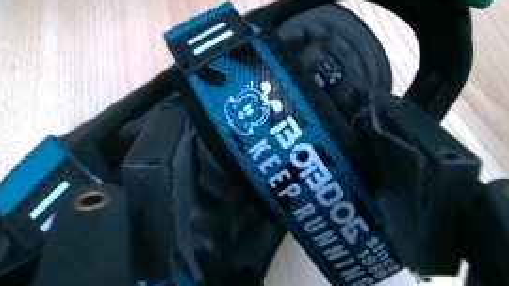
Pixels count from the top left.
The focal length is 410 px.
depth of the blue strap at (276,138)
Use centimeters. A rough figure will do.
9 centimeters
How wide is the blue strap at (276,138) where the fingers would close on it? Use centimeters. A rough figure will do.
2 centimeters
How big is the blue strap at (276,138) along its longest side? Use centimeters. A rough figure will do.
8 centimeters
